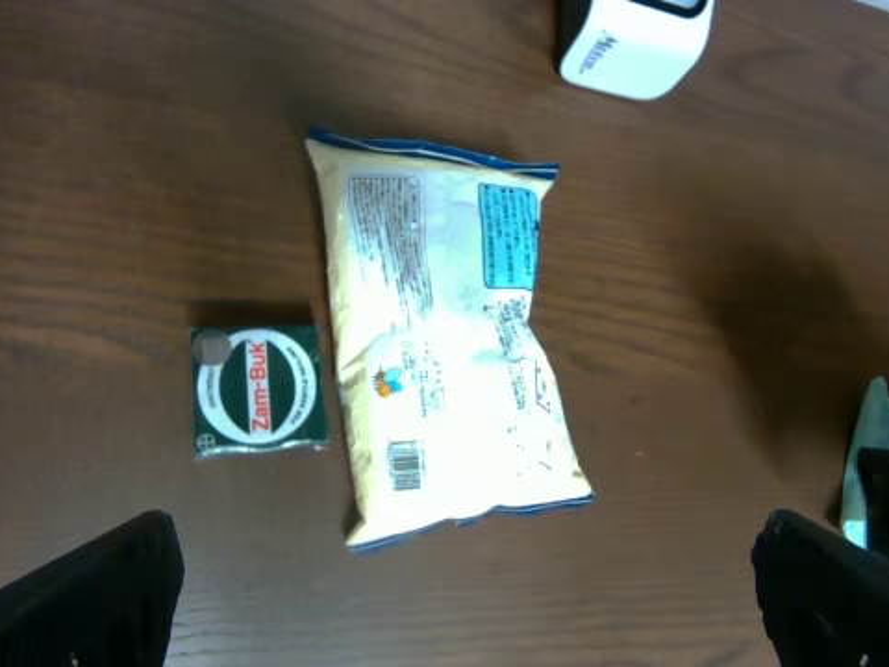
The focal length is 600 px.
Operator: What lateral direction in this image must the small green square Zam-Buk tin seen at column 258, row 364 travel to become aligned with the gripper?
Robot: Right
Operator: With respect to the snack bag seen at column 463, row 454, is the small green square Zam-Buk tin seen at column 258, row 364 on the right or the left as seen in the photo?
Robot: Left
